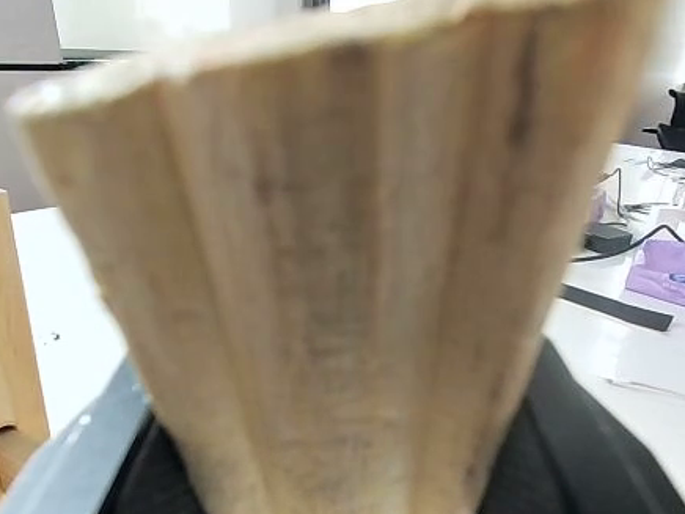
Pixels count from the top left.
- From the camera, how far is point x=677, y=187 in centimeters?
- 117.5cm
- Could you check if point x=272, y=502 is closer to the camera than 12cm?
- Yes
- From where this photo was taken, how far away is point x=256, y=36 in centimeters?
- 4.4cm
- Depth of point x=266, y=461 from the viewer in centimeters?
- 6.4cm
